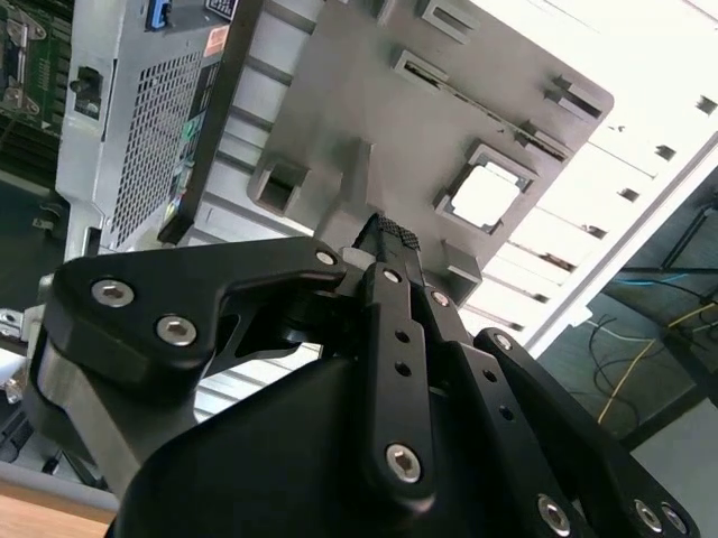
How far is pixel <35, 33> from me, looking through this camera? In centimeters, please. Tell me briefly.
It's 30.2 cm away.
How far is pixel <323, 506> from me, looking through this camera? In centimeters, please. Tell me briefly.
It's 6.1 cm away.
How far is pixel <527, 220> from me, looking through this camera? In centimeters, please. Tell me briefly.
It's 38.2 cm away.
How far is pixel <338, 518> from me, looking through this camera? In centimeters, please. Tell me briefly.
It's 6.0 cm away.
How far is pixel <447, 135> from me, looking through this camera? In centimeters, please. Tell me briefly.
It's 34.2 cm away.
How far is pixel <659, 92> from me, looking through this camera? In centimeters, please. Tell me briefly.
It's 32.7 cm away.
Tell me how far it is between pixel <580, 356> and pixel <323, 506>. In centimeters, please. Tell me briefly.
Approximately 169.5 cm.
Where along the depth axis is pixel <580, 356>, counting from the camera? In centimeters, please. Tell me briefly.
Pixel <580, 356> sits about 153.8 cm away.
